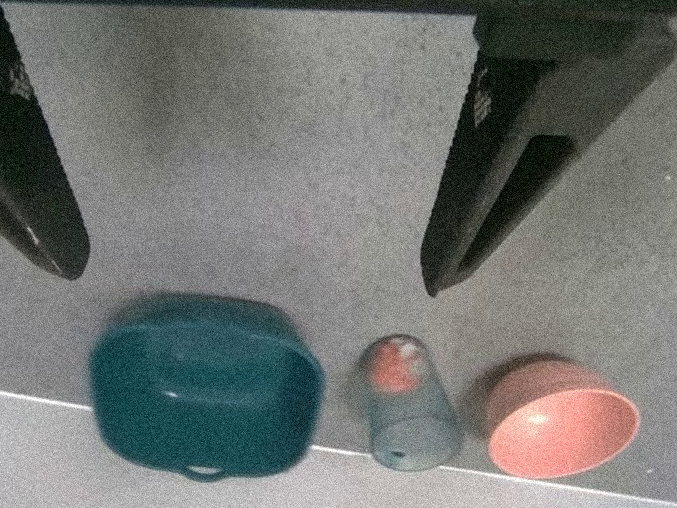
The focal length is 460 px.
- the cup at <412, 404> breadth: 7 cm
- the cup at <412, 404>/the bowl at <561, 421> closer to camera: The cup
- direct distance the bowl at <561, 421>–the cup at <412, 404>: 23 cm
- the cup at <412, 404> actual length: 13 cm
